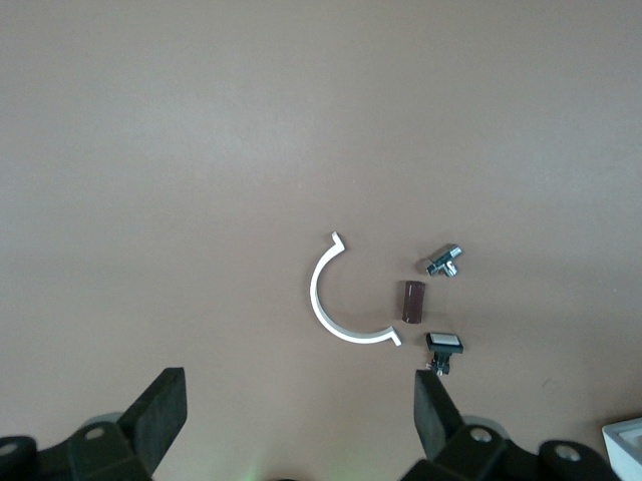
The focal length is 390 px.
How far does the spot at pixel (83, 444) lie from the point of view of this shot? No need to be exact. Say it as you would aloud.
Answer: ten centimetres
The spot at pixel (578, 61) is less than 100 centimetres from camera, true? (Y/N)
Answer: Y
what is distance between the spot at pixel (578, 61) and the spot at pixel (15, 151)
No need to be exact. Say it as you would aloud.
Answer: eighty-six centimetres
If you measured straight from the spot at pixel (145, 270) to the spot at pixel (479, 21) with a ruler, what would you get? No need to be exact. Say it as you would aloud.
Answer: sixty-three centimetres
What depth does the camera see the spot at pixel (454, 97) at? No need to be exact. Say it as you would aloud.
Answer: fifty-six centimetres
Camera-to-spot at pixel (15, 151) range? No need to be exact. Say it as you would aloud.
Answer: sixty-two centimetres
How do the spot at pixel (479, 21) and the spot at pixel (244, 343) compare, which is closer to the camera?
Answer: the spot at pixel (479, 21)
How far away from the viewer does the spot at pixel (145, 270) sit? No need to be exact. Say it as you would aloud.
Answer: sixty-three centimetres
